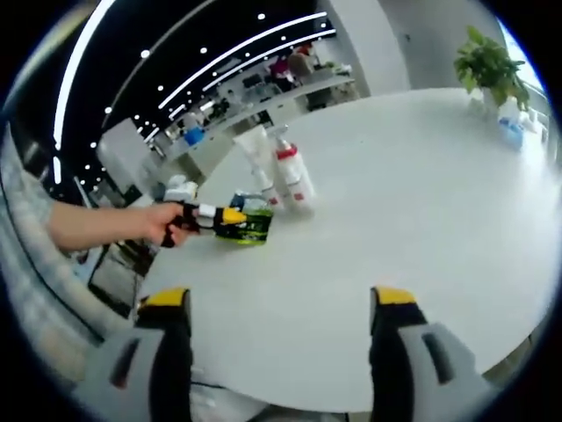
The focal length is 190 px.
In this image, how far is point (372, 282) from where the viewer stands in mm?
206

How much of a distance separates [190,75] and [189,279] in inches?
214.37

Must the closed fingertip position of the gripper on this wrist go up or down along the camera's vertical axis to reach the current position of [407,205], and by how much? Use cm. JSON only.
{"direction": "up", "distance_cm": 6.2}

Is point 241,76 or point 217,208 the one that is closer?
point 217,208

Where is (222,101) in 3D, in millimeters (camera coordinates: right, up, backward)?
(-1801, 3338, -4810)

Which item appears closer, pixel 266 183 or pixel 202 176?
pixel 266 183

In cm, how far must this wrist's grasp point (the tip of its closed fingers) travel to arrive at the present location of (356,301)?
12.8

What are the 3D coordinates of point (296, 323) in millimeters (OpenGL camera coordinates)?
(21, -154, -210)

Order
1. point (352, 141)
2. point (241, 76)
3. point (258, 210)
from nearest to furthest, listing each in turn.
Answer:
point (258, 210), point (352, 141), point (241, 76)

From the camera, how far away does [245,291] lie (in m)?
0.29

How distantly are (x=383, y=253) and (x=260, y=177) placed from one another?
242 mm

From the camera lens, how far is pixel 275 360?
0.587 feet

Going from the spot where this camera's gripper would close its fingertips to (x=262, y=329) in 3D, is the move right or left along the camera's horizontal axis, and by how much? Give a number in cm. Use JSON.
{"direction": "left", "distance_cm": 3.6}

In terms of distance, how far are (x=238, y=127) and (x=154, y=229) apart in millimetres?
2846

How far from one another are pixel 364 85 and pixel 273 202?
2.60 meters

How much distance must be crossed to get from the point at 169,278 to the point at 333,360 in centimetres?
43.9

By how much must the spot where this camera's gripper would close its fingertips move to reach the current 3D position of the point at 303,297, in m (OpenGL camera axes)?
(0.021, -0.070, -0.110)

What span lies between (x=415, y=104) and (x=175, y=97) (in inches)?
232.41

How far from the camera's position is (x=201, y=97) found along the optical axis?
14.866 feet

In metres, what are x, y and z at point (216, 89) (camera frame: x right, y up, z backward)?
(-1.995, 3.727, -4.586)

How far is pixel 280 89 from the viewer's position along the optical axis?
3267mm

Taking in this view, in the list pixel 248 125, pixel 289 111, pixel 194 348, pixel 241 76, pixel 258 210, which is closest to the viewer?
pixel 194 348

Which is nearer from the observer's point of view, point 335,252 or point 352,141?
point 335,252

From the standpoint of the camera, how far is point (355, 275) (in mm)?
226

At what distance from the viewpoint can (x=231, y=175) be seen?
0.72 meters

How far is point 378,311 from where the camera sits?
0.242 feet

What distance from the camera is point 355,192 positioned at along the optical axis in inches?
13.45
